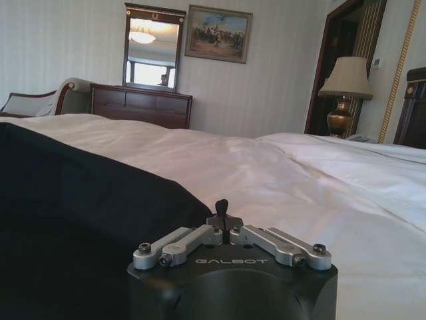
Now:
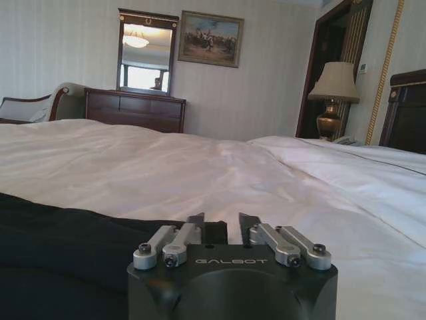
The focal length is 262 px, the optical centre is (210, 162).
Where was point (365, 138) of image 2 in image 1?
[379, 136]
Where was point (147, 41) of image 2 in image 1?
[153, 37]
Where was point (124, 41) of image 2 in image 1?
[131, 37]
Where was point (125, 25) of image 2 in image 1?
[131, 19]
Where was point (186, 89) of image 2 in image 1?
[193, 85]
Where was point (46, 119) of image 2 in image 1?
[51, 114]
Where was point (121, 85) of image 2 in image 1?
[127, 81]
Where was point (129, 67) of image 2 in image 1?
[135, 63]
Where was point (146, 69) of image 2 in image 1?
[152, 66]
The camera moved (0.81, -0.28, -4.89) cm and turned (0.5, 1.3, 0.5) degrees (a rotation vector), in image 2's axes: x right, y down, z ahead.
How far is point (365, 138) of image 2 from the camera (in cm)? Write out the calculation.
Same point in image 1: (379, 136)
Lens distortion: small
Without the rotation = (379, 136) rotated by (-0.5, -1.3, -0.5) degrees = (370, 137)
Disparity in x = 370 - 365 = 5 px, too small to triangulate
Depth by eye ≈ 218.3 cm
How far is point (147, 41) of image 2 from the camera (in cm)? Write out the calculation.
Same point in image 1: (153, 37)
Lens distortion: small
Without the rotation = (153, 37) rotated by (-0.5, -1.3, -0.5) degrees = (146, 40)
Disparity in x = 146 - 147 = -1 px, too small to triangulate
Depth by eye ≈ 334.1 cm
